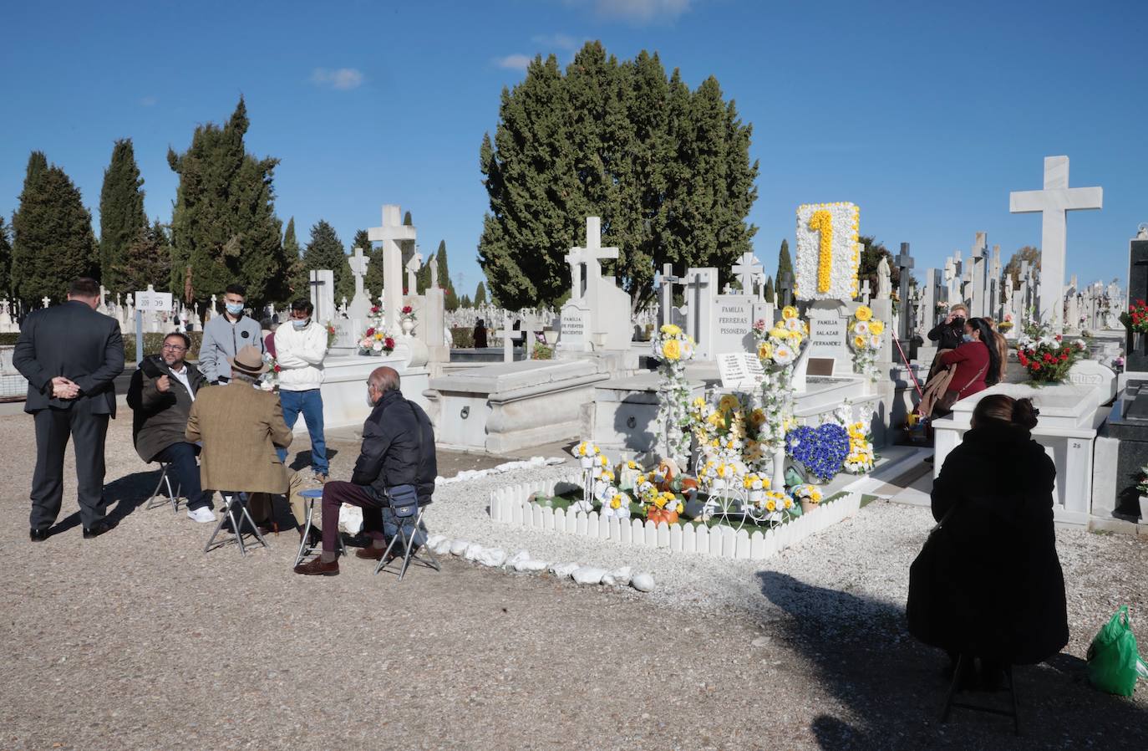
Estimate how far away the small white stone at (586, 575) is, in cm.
513.7
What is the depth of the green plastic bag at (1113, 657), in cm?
352.3
